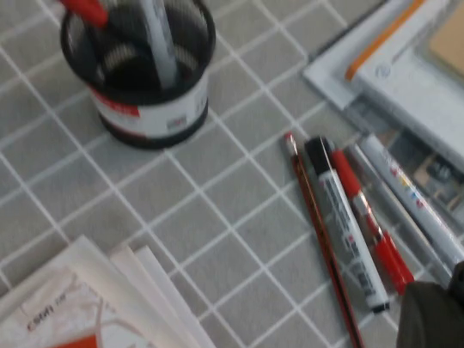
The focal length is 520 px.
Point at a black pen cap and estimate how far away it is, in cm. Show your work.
Position in the image: (318, 146)
Opposite edges: (314, 138), (328, 170)
Apparent size = √((328 − 314)² + (170 − 138)²) = 35 px
True size ≈ 2.8 cm
Depth = focal length × true size / apparent size = 520 × 2.8 / 35 = 41.6 cm
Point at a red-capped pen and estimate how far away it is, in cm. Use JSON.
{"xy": [387, 251], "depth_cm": 38.6}
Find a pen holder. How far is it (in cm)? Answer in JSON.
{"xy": [146, 116], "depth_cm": 33.6}
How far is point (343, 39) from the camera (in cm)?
43.8
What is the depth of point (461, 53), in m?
0.414
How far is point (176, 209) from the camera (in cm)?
38.6
